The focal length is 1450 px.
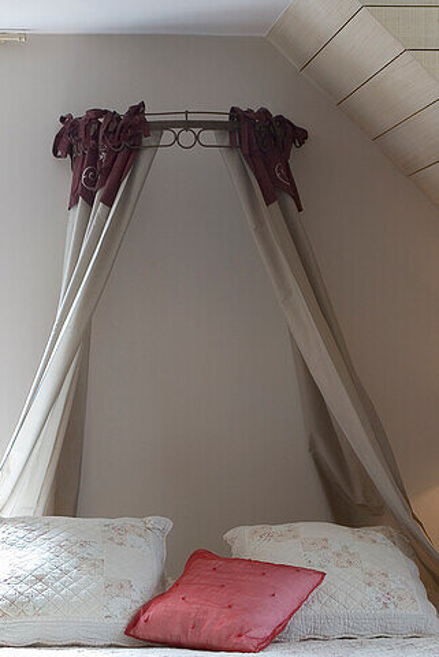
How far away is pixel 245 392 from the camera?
4997 millimetres

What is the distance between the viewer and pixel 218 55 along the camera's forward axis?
16.5 ft

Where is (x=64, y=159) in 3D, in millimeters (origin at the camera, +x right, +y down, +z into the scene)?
(-530, -582, 4967)

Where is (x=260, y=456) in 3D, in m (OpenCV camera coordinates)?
(0.14, 0.44, 4.99)

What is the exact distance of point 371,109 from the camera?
4.73 meters

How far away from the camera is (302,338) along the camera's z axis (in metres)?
4.59

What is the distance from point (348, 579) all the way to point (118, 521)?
72cm

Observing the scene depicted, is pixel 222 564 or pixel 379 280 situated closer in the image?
pixel 222 564

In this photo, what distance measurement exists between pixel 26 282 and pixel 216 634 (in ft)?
5.08

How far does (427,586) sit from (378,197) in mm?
1353

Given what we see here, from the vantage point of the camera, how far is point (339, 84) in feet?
15.7

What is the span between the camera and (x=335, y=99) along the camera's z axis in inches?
196

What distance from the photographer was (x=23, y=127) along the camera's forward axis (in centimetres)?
497

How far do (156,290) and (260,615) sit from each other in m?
1.40

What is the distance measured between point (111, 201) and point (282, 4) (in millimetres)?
824

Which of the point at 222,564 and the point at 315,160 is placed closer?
the point at 222,564

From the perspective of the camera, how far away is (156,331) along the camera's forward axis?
4.98 metres

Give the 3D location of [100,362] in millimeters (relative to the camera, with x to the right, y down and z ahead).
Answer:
(-406, 117, 4956)

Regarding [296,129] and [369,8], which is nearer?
[369,8]

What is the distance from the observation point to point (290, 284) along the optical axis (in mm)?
4598

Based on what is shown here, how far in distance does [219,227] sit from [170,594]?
1428 millimetres
